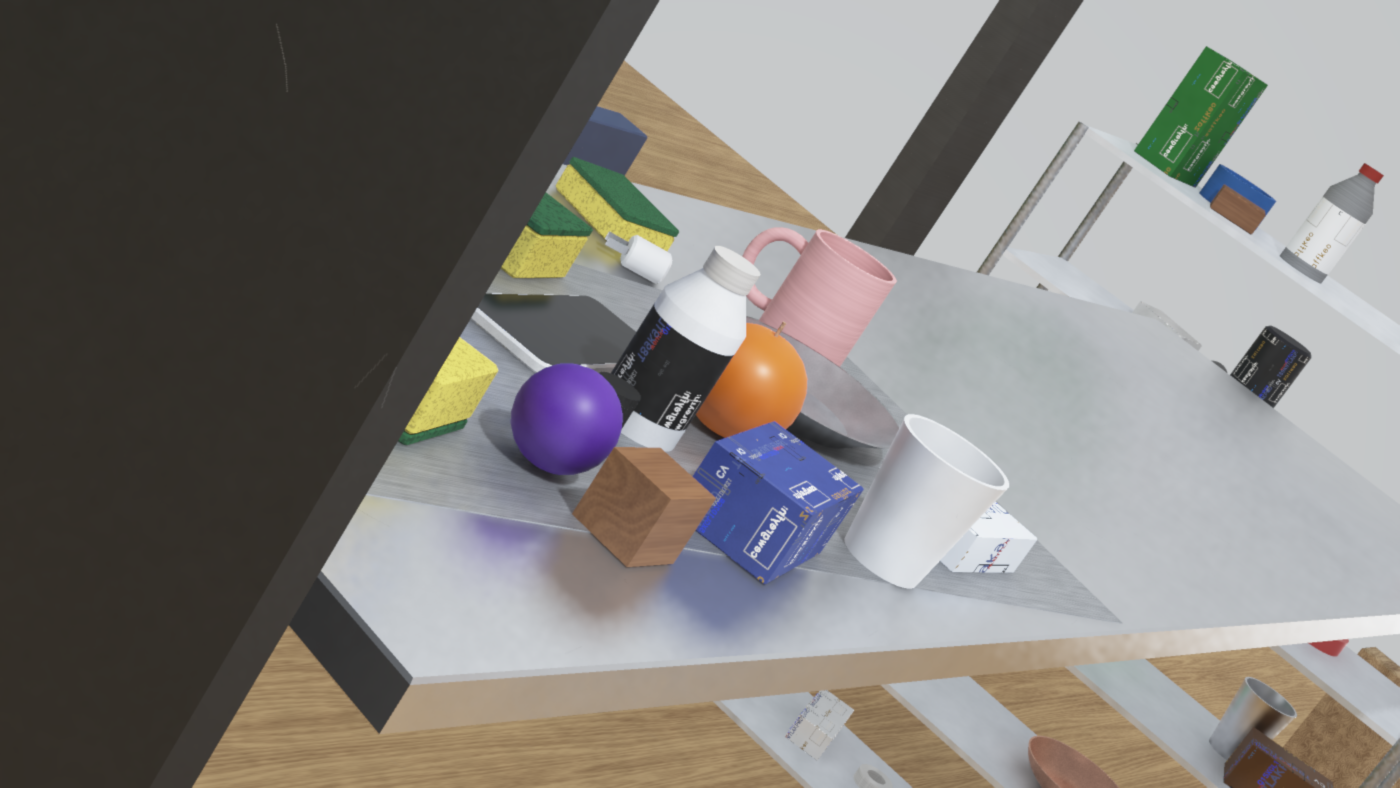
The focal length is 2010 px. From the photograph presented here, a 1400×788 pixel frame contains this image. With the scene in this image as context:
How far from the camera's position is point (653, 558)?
3.264 ft

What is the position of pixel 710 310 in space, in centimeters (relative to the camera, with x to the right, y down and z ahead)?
(0.6, -4.6, 111.6)

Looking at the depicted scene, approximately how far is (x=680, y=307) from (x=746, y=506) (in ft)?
0.42

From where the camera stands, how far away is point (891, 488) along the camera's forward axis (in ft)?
3.79

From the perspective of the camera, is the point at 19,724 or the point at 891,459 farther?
the point at 891,459

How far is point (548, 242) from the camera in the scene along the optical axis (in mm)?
1271

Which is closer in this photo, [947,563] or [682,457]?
[682,457]

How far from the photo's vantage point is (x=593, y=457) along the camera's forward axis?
1007 mm

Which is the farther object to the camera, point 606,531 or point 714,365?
point 714,365

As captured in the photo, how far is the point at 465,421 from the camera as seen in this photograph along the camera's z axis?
101.0 cm

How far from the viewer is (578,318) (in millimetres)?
1243

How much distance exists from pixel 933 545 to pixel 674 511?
23.5 centimetres

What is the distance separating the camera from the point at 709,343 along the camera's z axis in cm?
111.8

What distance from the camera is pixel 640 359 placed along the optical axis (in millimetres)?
1129

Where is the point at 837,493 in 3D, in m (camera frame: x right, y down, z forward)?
(0.075, 0.054, 1.096)

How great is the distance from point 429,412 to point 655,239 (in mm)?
548

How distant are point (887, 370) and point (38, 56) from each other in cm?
94.1

